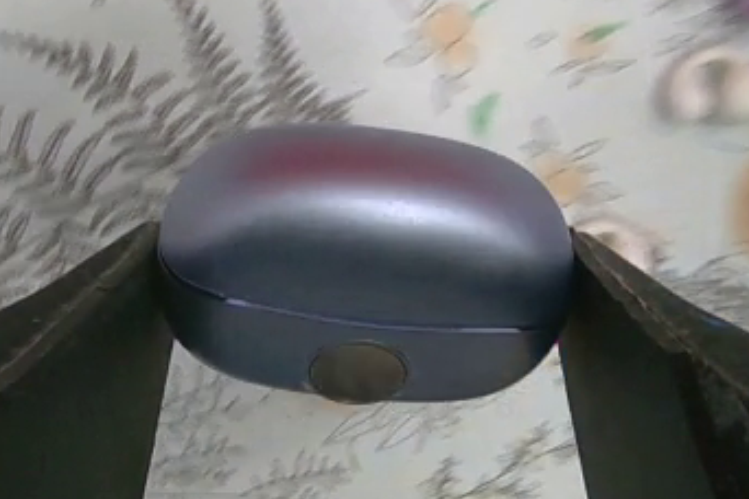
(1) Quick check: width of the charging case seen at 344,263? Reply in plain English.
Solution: Around 40 mm across.
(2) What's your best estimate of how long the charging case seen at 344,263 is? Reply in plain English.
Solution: 59 mm end to end.
